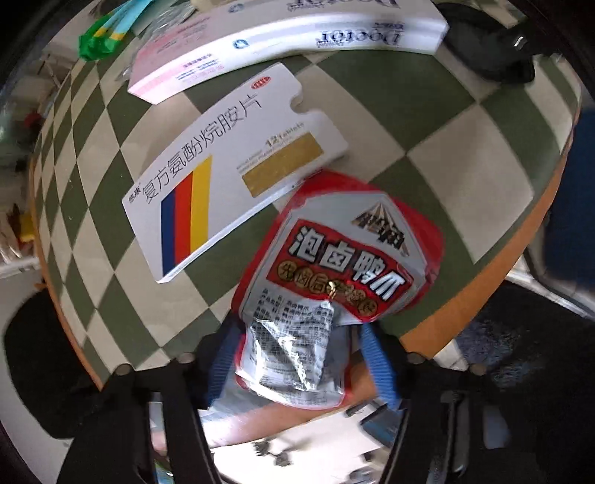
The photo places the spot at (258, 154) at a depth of 9 cm.
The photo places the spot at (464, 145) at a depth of 8 cm.
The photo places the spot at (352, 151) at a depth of 9 cm.
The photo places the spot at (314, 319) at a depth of 8 cm.
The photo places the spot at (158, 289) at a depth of 11 cm.
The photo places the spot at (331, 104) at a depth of 8 cm.
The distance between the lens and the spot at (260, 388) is 9 cm.
